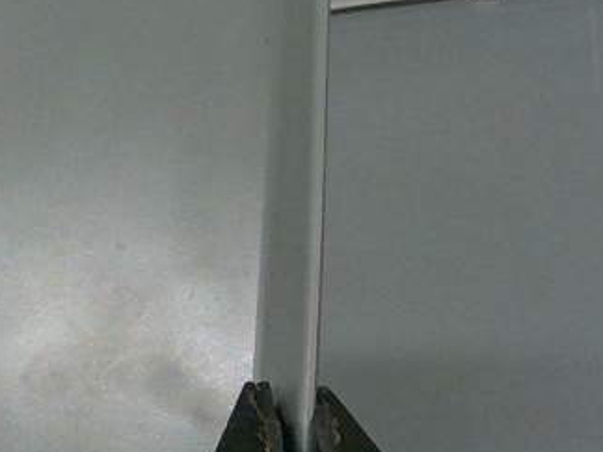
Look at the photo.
Less than 20 centimeters between the lens and the point at (226, 82)? Return a boolean.
True
Less than 31 centimeters between the lens and the point at (118, 2)? Return a boolean.
True
Less than 6 centimeters between the lens and the point at (17, 425)? Return a boolean.
False
Less than 10 centimeters between the lens and the point at (276, 41)? Return a boolean.
False
Less than 20 centimeters between the lens and the point at (138, 54)? Return a boolean.
True
Less than 18 centimeters between the lens and the point at (21, 372)? Return a boolean.
True
Could you estimate how far the point at (34, 116) is from the camera in cm? Number only.
12.4
